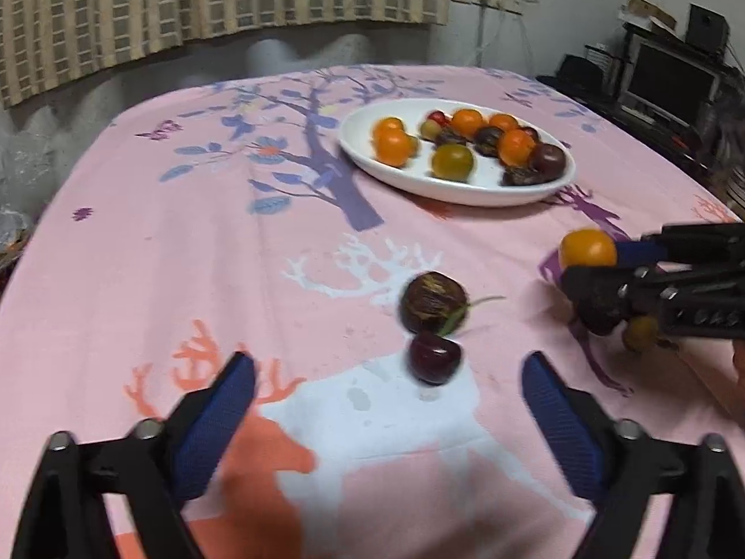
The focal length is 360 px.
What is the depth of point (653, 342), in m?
0.18
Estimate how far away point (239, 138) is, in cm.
38.6
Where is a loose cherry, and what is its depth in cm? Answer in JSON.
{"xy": [434, 357], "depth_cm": 16.8}
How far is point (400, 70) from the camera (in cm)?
66.1
